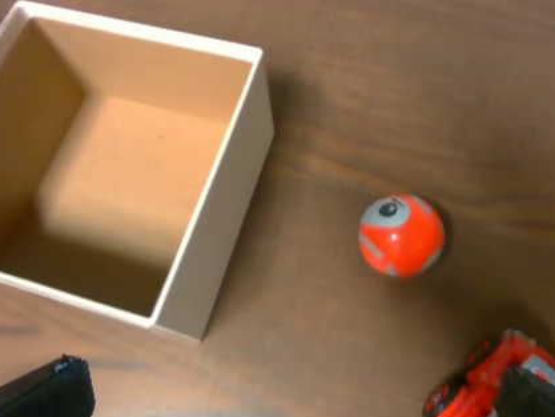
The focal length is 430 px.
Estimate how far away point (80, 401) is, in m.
0.095
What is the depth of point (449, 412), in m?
0.253
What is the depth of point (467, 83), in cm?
38.2
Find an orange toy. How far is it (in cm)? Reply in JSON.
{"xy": [402, 231], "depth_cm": 28.2}
